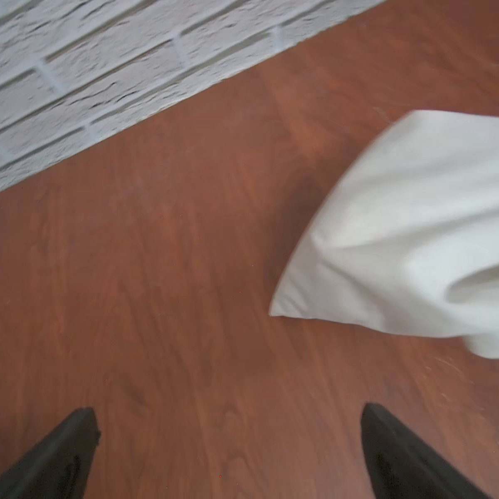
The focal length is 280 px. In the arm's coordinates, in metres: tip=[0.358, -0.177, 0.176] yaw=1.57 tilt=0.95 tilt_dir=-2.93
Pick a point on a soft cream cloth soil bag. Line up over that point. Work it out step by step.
Soft cream cloth soil bag: at (470, 234)
Going straight down, the gripper lands at: (284, 406)
Offset right in the image ≈ 0.126 m
Offset up in the image ≈ 0.087 m
Image right, in the arm's axes = (cos(yaw), sin(yaw)) = (cos(1.57), sin(1.57)) = (0.001, 1.000)
Image up, in the arm's axes = (-sin(yaw), cos(yaw)) = (-1.000, 0.001)
Move = offset right * image right + offset up * image up = 0.126 * (0.001, 1.000) + 0.087 * (-1.000, 0.001) = (-0.087, 0.126) m
Goal = tip + move = (0.358, -0.177) + (-0.087, 0.126) = (0.271, -0.051) m
Distance to move = sqrt((-0.087)^2 + 0.126^2) = 0.153 m
Lined up already (within 0.02 m)? 0.153 >= 0.02, so no
